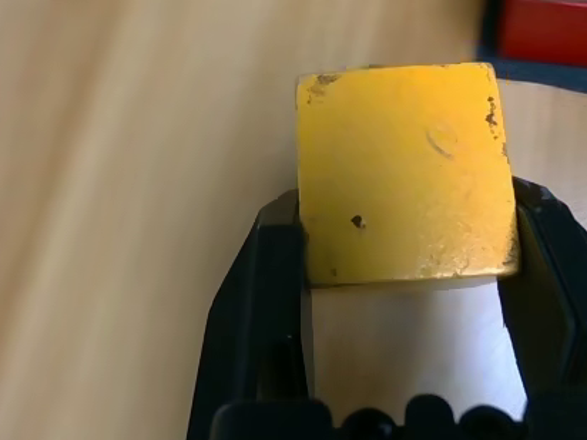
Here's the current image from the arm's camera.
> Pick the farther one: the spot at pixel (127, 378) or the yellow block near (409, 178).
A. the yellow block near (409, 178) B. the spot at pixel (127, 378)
B
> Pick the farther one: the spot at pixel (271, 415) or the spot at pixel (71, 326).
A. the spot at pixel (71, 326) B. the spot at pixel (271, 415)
A
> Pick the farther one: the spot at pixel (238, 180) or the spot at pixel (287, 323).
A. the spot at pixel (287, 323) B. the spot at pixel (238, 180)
B
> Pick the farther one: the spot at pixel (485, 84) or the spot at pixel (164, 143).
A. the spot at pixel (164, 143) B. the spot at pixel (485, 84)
A
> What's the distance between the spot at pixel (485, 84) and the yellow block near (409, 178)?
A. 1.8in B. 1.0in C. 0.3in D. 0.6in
B
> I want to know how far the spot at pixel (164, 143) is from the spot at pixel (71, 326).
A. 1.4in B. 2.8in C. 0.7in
B
